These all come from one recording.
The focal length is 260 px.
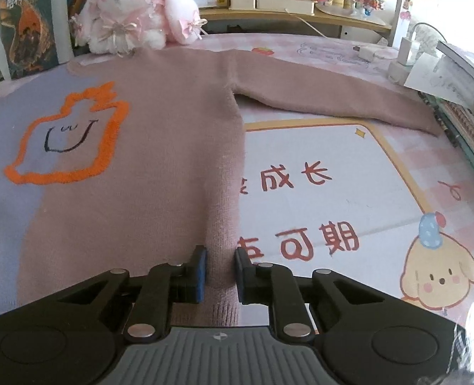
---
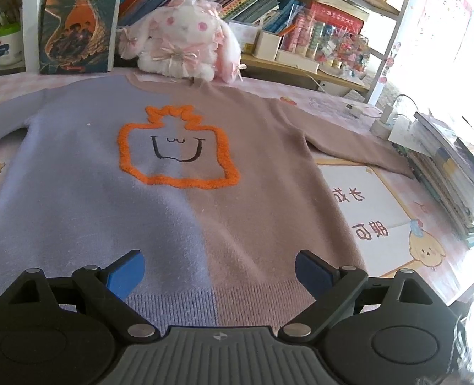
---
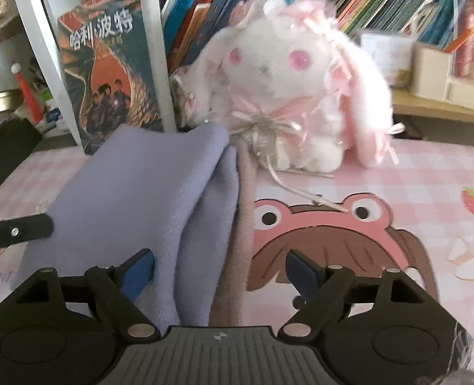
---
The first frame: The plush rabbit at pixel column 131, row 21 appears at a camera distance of 346 mm.
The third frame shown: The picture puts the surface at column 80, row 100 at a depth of 320 mm.
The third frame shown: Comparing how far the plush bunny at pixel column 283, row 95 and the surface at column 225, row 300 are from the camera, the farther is the plush bunny at pixel column 283, row 95.
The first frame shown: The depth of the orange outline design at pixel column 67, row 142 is 232 mm.
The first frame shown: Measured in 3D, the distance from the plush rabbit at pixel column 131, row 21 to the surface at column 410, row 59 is 468 mm.
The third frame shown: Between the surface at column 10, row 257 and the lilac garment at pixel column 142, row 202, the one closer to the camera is the lilac garment at pixel column 142, row 202.
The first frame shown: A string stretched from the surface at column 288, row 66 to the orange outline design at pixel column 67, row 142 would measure 299 mm.
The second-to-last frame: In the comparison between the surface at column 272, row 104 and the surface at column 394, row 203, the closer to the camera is the surface at column 394, row 203.
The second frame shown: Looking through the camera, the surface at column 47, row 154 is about 243 mm away.
